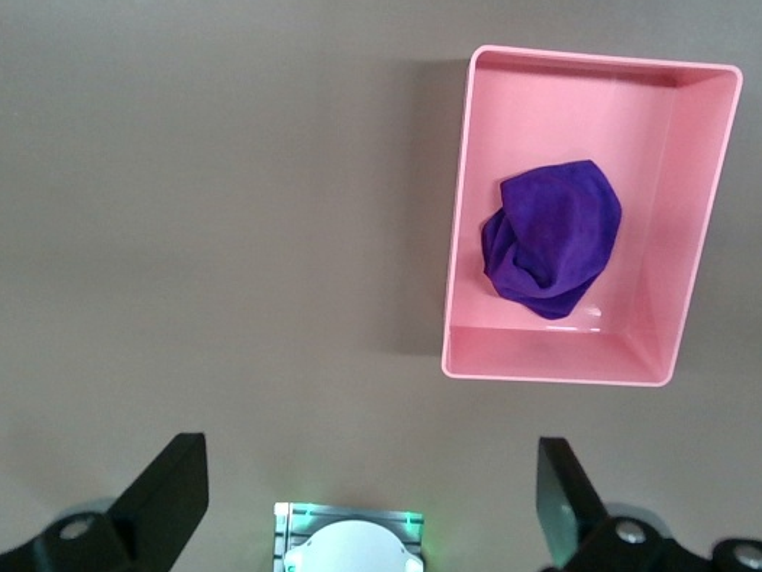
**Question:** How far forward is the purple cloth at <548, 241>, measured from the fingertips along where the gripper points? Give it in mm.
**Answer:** 415mm ahead.

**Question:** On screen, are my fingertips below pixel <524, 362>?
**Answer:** Yes.

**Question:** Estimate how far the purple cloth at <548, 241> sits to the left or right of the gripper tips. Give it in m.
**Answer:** 0.151m to the right to line up with the purple cloth at <548, 241>.

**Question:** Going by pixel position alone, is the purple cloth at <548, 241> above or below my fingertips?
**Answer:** In the image, the purple cloth at <548, 241> is above the fingertips.

